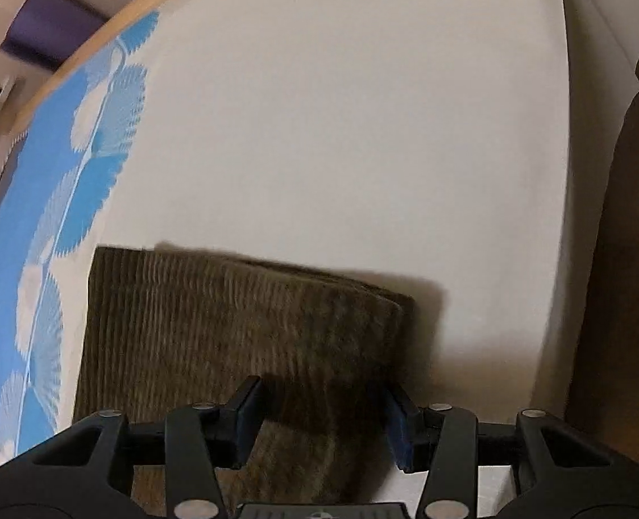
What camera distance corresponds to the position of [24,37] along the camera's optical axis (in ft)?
2.769

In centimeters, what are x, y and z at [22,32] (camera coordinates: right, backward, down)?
(-81.2, -82.7, -64.5)

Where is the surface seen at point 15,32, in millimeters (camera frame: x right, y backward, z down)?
(-831, -817, -644)

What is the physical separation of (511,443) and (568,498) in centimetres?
3.0

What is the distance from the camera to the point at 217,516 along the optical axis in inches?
2.14

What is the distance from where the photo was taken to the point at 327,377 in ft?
0.426

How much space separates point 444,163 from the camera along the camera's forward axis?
162 mm

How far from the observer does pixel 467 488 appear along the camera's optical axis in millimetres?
61

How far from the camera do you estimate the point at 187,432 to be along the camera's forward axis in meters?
0.082

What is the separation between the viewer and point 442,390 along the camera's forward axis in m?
0.139

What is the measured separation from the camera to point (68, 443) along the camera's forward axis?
0.237 feet

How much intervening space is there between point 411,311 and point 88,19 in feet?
4.234

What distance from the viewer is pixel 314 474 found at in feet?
0.412

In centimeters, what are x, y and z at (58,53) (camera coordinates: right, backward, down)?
(-74.0, -93.7, -60.1)
